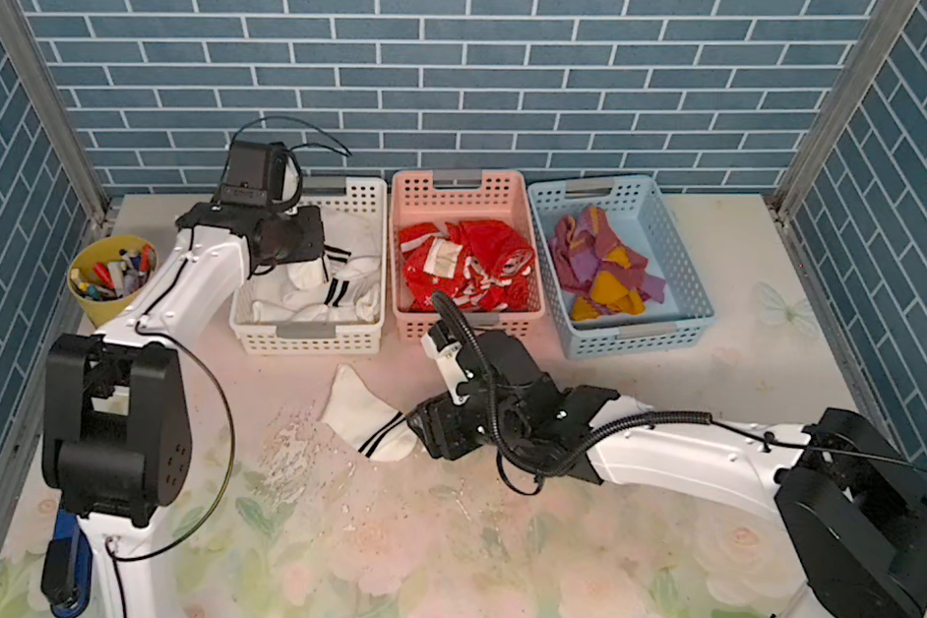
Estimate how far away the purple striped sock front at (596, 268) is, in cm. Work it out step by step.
True size ≈ 17.8 cm
Edges: (562, 217), (629, 318)
Size in the image = √((629 − 562)² + (318 − 217)²) = 121 px
Focal length ≈ 720 px
Depth = focal length × true size ÷ size in the image = 720 × 17.8 ÷ 121 = 105.9 cm
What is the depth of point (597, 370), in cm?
103.0
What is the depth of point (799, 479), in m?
0.480
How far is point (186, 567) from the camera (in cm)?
85.7
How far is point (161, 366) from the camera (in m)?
0.523
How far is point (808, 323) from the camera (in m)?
1.090
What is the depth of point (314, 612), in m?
0.824
